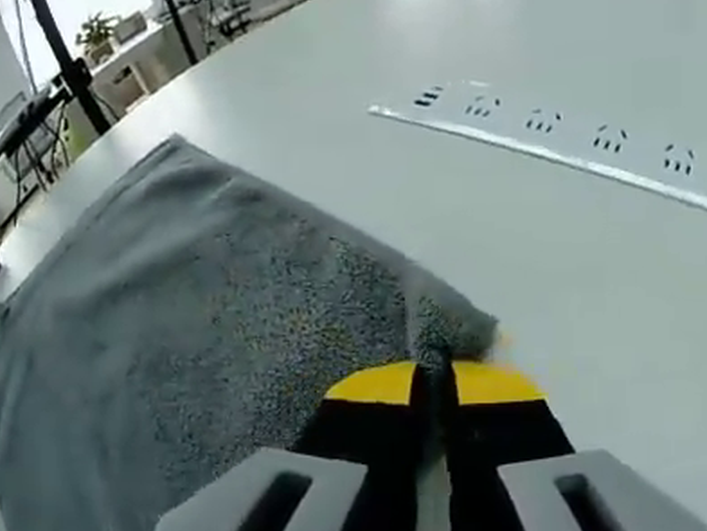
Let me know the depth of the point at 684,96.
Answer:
0.161m
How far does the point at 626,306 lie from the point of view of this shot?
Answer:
0.117m
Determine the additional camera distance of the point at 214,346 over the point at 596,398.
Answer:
0.064m
